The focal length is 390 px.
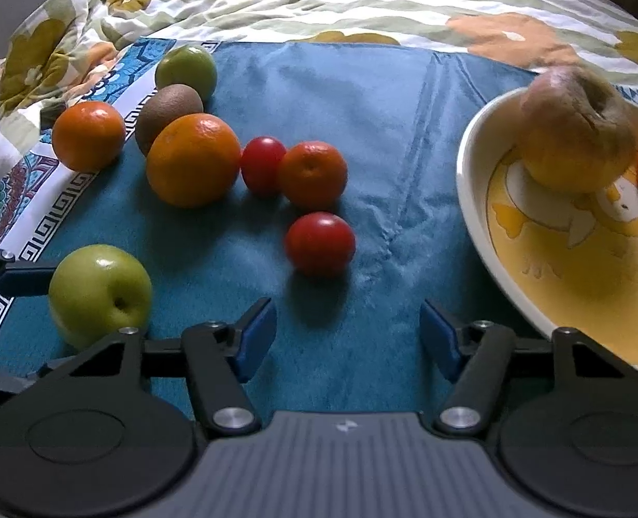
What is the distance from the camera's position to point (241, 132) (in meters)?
0.265

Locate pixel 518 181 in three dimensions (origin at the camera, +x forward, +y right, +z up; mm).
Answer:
(199, 115, 43)

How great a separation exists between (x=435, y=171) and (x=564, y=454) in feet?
0.642

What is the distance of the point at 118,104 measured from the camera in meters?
0.319

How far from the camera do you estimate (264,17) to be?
0.817 m

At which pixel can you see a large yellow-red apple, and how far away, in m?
[576, 137], 0.146 m

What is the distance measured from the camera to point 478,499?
0.041 metres

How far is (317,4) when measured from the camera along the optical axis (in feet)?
2.737

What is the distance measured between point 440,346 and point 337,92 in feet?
0.751

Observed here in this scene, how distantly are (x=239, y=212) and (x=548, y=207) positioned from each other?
179 millimetres

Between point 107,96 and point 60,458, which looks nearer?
point 60,458

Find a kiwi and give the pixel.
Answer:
(166, 108)

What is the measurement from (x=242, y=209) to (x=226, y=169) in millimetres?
27

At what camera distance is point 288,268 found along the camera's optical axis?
0.198 meters

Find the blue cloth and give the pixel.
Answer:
(392, 103)

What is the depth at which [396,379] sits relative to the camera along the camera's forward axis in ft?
0.522

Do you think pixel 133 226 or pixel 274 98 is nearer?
pixel 133 226

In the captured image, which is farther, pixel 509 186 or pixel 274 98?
pixel 274 98

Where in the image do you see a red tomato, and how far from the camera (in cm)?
(320, 244), 17.8 cm

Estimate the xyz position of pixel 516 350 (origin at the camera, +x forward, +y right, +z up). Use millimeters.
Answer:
(84, 48, -24)

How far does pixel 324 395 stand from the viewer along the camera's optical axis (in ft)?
0.524
